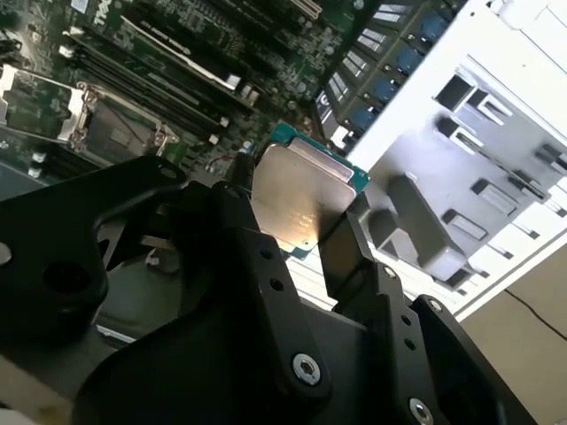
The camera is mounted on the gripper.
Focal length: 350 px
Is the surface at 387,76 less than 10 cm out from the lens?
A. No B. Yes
A. No
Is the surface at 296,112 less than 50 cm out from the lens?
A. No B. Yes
B. Yes
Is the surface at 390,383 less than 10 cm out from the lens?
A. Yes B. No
A. Yes
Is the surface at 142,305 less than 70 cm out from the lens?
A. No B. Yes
B. Yes
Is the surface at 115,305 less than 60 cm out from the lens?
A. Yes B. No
A. Yes
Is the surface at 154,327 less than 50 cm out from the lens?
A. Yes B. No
A. Yes
